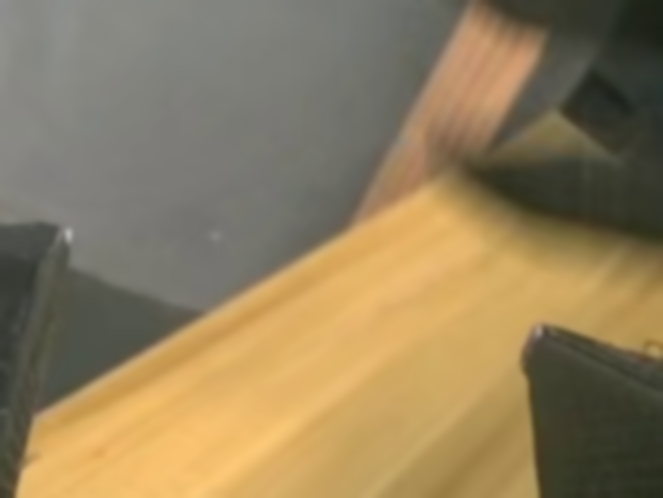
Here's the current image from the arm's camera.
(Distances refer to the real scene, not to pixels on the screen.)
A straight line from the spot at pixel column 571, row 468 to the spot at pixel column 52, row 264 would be 2 inches long.
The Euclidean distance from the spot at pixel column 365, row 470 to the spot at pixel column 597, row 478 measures 13 inches.
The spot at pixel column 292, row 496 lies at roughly 15 inches from the camera.
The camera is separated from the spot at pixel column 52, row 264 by 3 inches.
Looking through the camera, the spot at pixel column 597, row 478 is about 4 inches away.
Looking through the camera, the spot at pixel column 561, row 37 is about 9 inches away.
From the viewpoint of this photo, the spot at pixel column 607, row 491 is 3 inches away.
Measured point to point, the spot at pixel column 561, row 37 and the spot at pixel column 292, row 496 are 9 inches apart.
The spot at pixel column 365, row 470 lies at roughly 16 inches from the camera.
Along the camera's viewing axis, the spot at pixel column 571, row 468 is 4 inches out.
